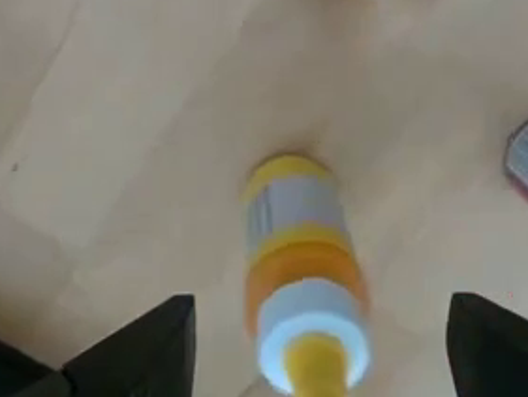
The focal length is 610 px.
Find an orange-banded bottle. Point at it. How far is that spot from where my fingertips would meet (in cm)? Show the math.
Where the fingertips would meet: pixel (304, 321), depth: about 11.0 cm
Orange-banded bottle: pixel (307, 290), depth: about 14.7 cm
Forward = object depth - fingertip depth = 14.7 - 11.0 = 3.7 cm
Right of the fingertips: about 0.4 cm
Down from the fingertips: about -0.1 cm
Straight-line distance = sqrt(forward^2 + right^2 + down^2) = sqrt(3.7^2 + 0.4^2 + (-0.1)^2) = 3.7 cm
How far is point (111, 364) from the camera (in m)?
0.075
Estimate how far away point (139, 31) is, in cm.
20.4
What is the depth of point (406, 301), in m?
0.254
